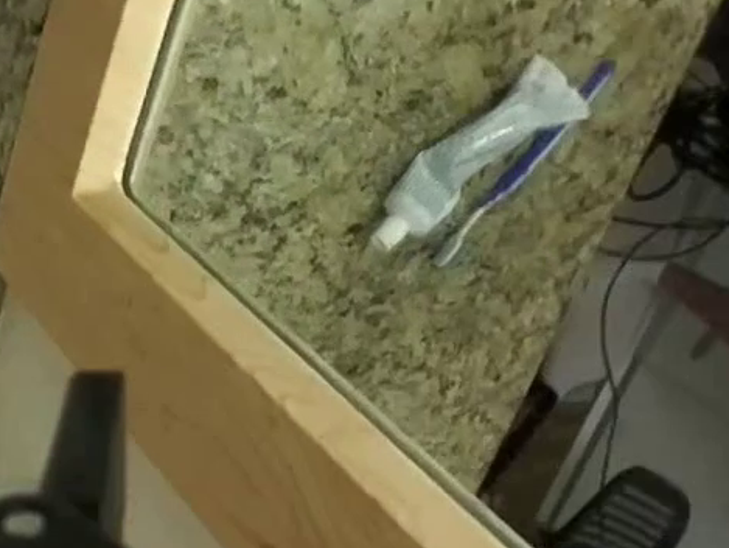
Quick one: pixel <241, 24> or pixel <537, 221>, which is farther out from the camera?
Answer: pixel <537, 221>
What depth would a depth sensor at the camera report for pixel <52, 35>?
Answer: approximately 43.2cm
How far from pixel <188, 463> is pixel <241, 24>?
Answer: approximately 29.1cm
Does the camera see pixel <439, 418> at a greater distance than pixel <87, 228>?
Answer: yes
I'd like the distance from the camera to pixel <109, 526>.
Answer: approximately 12.4cm
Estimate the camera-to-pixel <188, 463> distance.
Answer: approximately 35.8cm
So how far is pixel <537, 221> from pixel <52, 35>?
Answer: approximately 47.1cm
